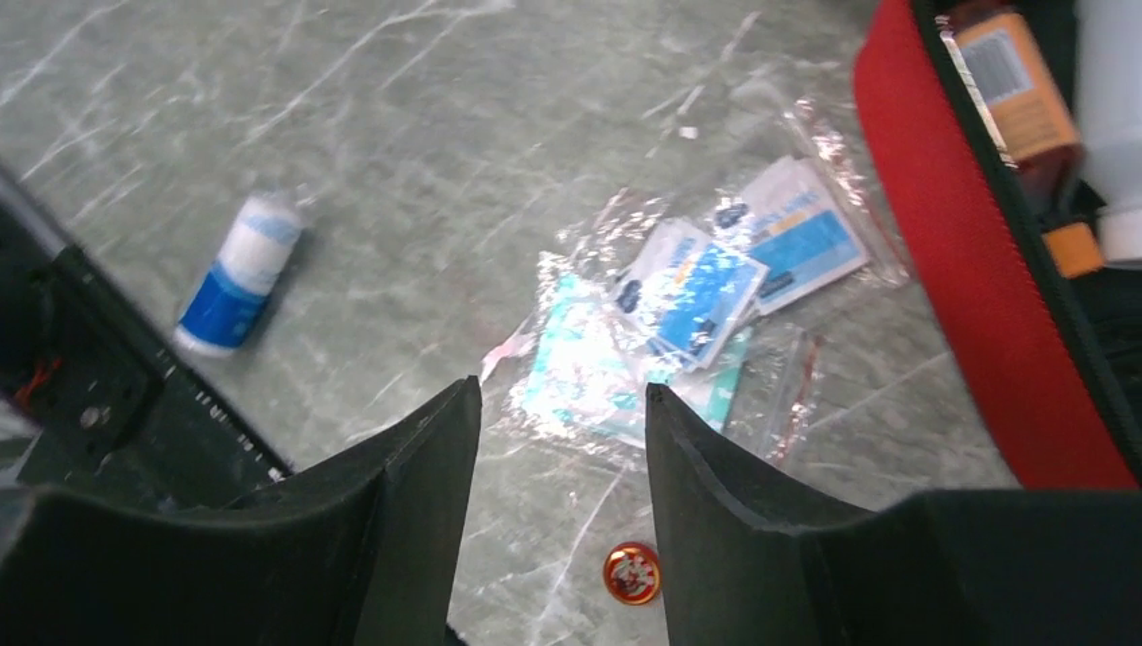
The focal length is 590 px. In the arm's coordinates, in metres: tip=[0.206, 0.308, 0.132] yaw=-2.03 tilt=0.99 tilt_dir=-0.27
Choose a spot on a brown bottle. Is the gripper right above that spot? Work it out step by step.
Brown bottle: at (1036, 133)
Where the gripper would land: (643, 384)
Gap right in the picture ≈ 0.138 m
Gap up in the picture ≈ 0.083 m
Picture right, in the arm's axes = (cos(yaw), sin(yaw)) = (cos(-2.03), sin(-2.03)) = (-0.443, -0.896)
Picture up, in the arm's axes = (-sin(yaw), cos(yaw)) = (0.896, -0.443)
Move = gap right × picture right + gap up × picture up = 0.138 × (-0.443, -0.896) + 0.083 × (0.896, -0.443) = (0.013, -0.160) m
Goal = tip + move = (0.206, 0.308) + (0.013, -0.160) = (0.219, 0.148) m
Length of the move = √(0.013² + (-0.160)²) = 0.161 m
Lined up (within 0.02 m)? 0.161 ≥ 0.02, so no
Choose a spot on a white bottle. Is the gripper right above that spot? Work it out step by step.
White bottle: at (1107, 100)
Where the gripper would land: (643, 384)
Gap right in the picture ≈ 0.163 m
Gap up in the picture ≈ 0.095 m
Picture right, in the arm's axes = (cos(yaw), sin(yaw)) = (cos(-2.03), sin(-2.03)) = (-0.443, -0.896)
Picture up, in the arm's axes = (-sin(yaw), cos(yaw)) = (0.896, -0.443)
Move = gap right × picture right + gap up × picture up = 0.163 × (-0.443, -0.896) + 0.095 × (0.896, -0.443) = (0.013, -0.188) m
Goal = tip + move = (0.206, 0.308) + (0.013, -0.188) = (0.219, 0.120) m
Length of the move = √(0.013² + (-0.188)²) = 0.188 m
Lined up (within 0.02 m)? 0.188 ≥ 0.02, so no
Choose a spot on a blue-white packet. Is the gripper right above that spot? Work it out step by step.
Blue-white packet: at (787, 225)
Where the gripper would land: (643, 384)
Gap right in the picture ≈ 0.063 m
Gap up in the picture ≈ 0.067 m
Picture right, in the arm's axes = (cos(yaw), sin(yaw)) = (cos(-2.03), sin(-2.03)) = (-0.443, -0.896)
Picture up, in the arm's axes = (-sin(yaw), cos(yaw)) = (0.896, -0.443)
Move = gap right × picture right + gap up × picture up = 0.063 × (-0.443, -0.896) + 0.067 × (0.896, -0.443) = (0.032, -0.086) m
Goal = tip + move = (0.206, 0.308) + (0.032, -0.086) = (0.238, 0.222) m
Length of the move = √(0.032² + (-0.086)²) = 0.092 m
Lined up (within 0.02 m)? 0.092 ≥ 0.02, so no
